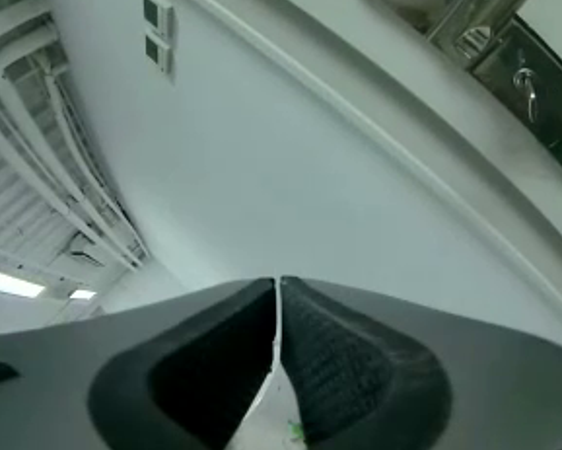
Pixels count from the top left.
1. I'd like the distance from the camera to the point at (x=24, y=221).
A. 208.5 cm
B. 410.6 cm
A
2. Looking at this photo, what's the depth of the point at (x=487, y=96)?
A. 100.3 cm
B. 16.9 cm
C. 55.4 cm
D. 30.6 cm
D
3. From where this photo was taken, how far away is the point at (x=461, y=213)?
A. 35.0 cm
B. 51.0 cm
B
4. Compare the depth of the point at (x=267, y=75) and the point at (x=39, y=182); which is closer to the camera?
A. the point at (x=39, y=182)
B. the point at (x=267, y=75)
B
5. Quick one: depth of the point at (x=28, y=215)?
A. 207.7 cm
B. 102.3 cm
C. 50.4 cm
A
6. depth from camera for the point at (x=442, y=125)
A. 39.5 cm
B. 144.6 cm
C. 20.6 cm
D. 75.6 cm
A
7. The point at (x=267, y=75) from the point at (x=28, y=215), distance?
A. 1202.2 cm
B. 562.8 cm
C. 2567.8 cm
D. 263.5 cm
D
8. The point at (x=24, y=221) and the point at (x=442, y=125): distance?
A. 136.1 cm
B. 296.2 cm
C. 644.7 cm
B
